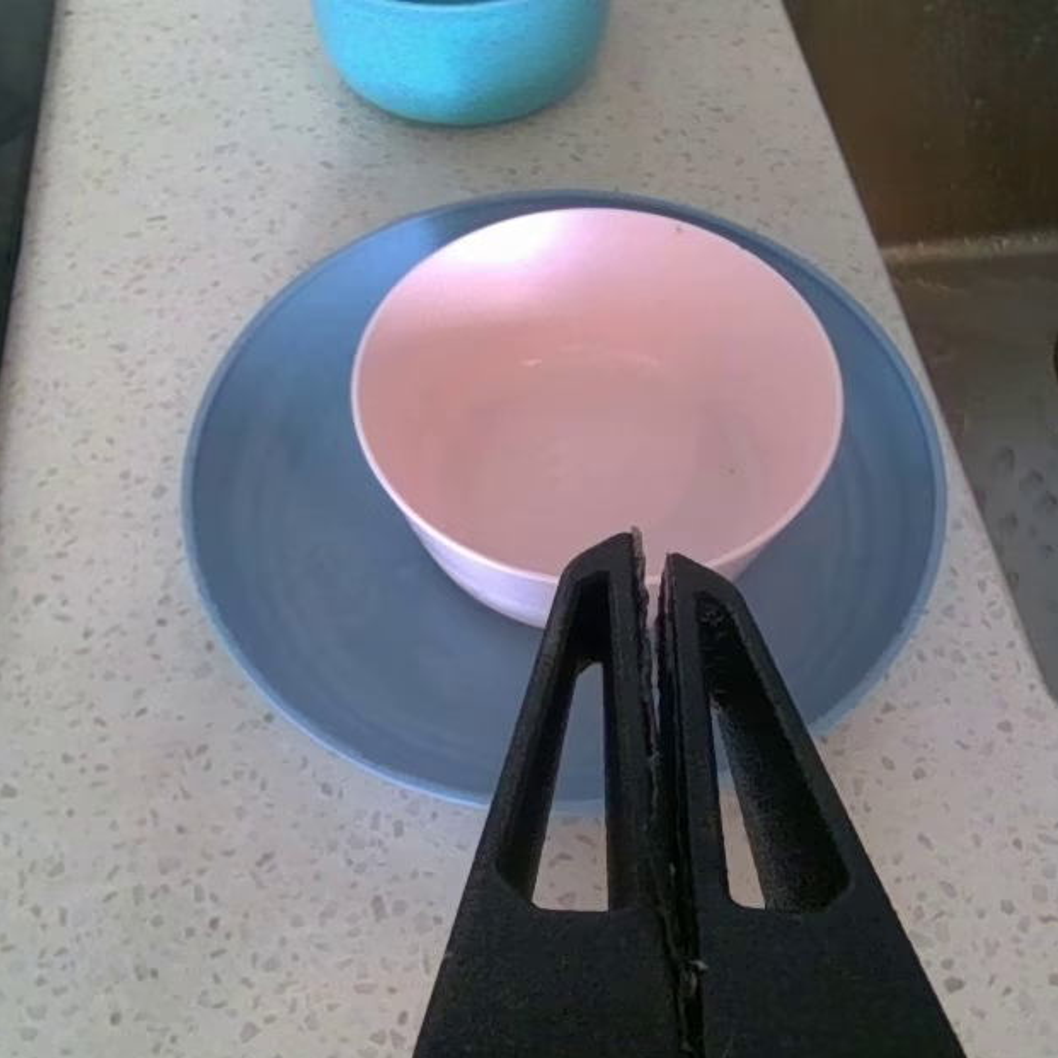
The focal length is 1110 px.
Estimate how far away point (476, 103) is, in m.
0.38
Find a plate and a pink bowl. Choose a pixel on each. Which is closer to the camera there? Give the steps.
Plate: at (372, 649), depth ≈ 28.0 cm
Pink bowl: at (600, 394), depth ≈ 31.9 cm
Compare the depths: 28.0 < 31.9
Closer: plate
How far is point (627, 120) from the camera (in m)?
0.40
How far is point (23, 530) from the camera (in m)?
0.31
